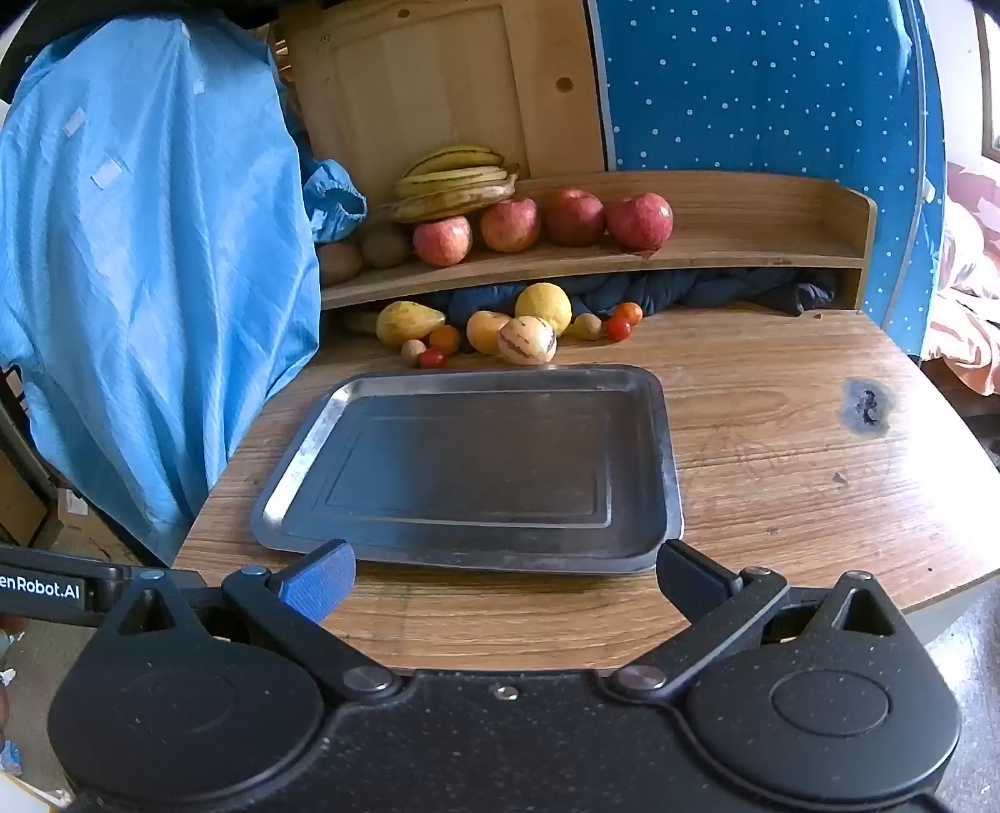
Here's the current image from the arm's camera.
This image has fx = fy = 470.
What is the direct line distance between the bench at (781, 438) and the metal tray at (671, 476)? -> about 11.0 cm
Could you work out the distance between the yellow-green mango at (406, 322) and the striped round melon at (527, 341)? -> about 14.4 cm
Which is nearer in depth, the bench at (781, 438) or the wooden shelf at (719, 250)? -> the bench
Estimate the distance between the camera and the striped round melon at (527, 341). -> about 40.6 cm
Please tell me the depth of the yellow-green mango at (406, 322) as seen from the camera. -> about 47.3 cm
